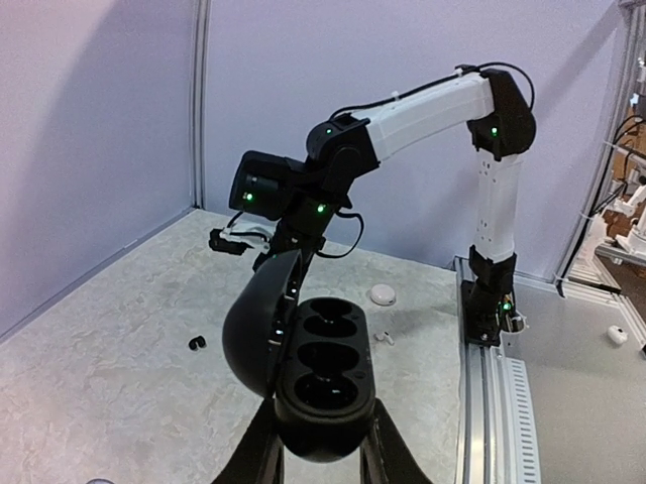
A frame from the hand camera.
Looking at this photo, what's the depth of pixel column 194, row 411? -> 38.5 centimetres.
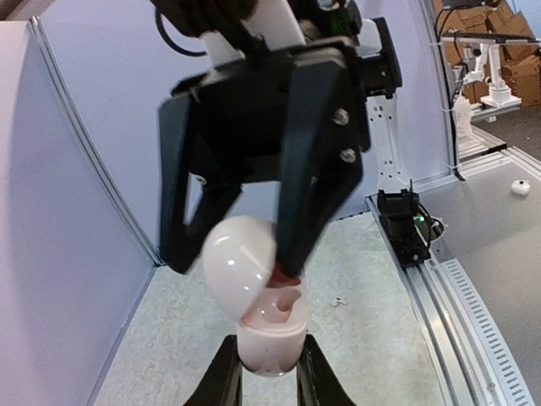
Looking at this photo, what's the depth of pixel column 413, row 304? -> 45.7 centimetres.
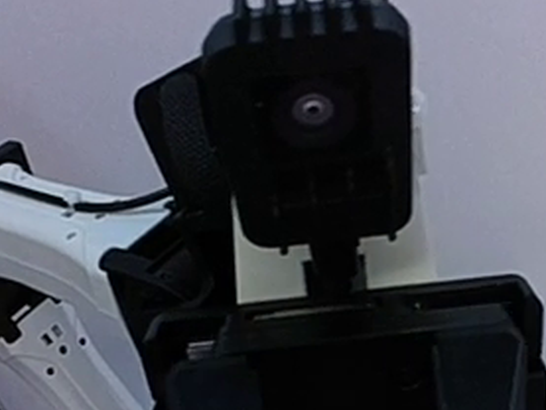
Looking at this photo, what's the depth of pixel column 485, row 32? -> 59.5 centimetres.
